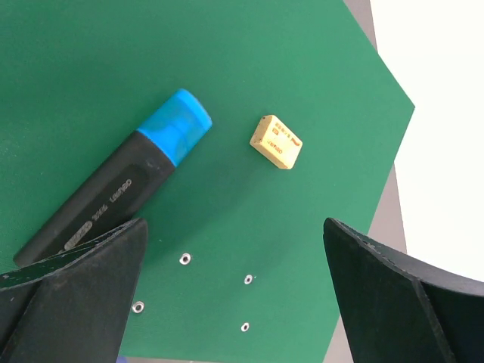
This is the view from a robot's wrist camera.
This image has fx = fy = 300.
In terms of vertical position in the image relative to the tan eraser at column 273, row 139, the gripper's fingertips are further down.
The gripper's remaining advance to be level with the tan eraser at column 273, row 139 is 6.1 cm.
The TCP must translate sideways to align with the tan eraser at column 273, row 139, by 2.4 cm right.
